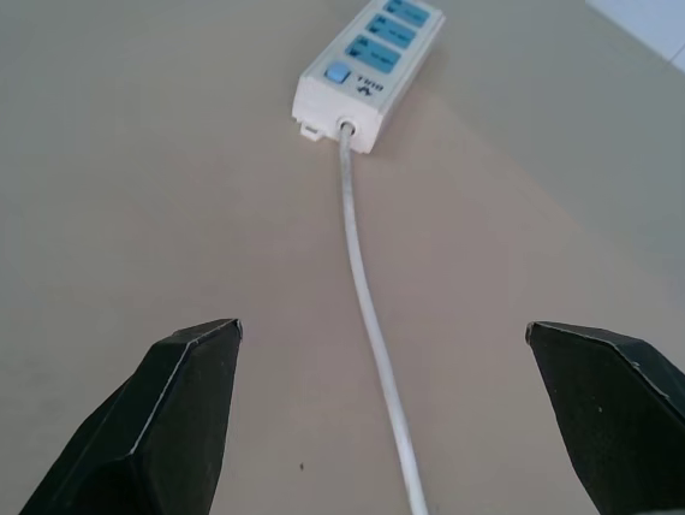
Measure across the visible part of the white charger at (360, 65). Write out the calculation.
Actual size ≈ 6.0 cm
Opposite edges: (328, 46), (404, 92)
Size in pixels = √((404 − 328)² + (92 − 46)²) = 89 px
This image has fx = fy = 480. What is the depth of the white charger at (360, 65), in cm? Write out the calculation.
Depth = focal length × actual size / size in pixels = 480 × 6.0 / 89 = 32.4 cm
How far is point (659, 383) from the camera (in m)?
0.067
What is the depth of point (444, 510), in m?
0.213
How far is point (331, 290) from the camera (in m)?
0.261
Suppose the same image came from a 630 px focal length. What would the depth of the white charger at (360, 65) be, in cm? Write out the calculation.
Depth = focal length × actual size / size in pixels = 630 × 6.0 / 89 = 42.5 cm
